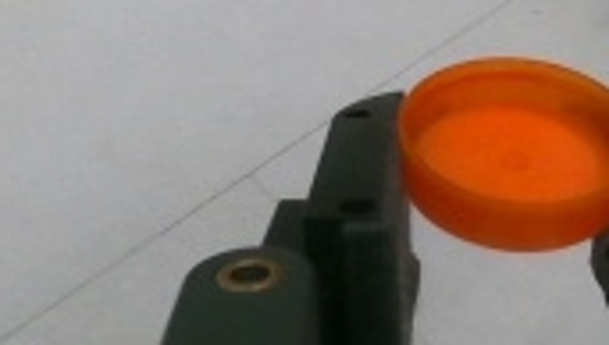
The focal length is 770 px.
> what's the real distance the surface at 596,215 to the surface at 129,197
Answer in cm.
About 11.9 centimetres
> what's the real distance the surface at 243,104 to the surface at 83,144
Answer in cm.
About 3.8 centimetres
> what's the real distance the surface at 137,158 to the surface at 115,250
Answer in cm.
About 2.5 centimetres
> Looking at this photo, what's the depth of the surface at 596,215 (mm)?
About 86 millimetres
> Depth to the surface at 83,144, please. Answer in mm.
About 191 millimetres
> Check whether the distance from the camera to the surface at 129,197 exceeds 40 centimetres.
No
